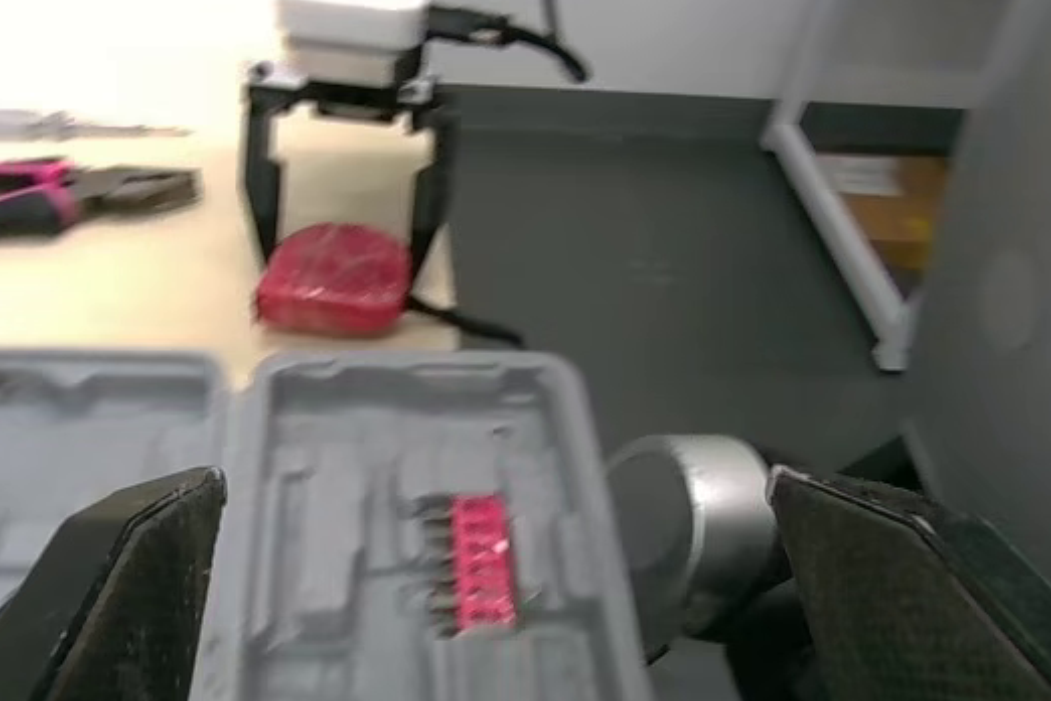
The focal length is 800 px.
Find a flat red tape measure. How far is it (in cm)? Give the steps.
Pixel: (339, 278)
Edge pixels: (260, 279), (411, 279)
Apparent size = 411 - 260 = 151 px
Real size: about 6.0 cm
Distance from the camera = focal length * real size / apparent size = 800 * 6.0 / 151 = 31.8 cm
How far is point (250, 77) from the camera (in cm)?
30.8
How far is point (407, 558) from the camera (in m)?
0.253
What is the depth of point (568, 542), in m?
0.251
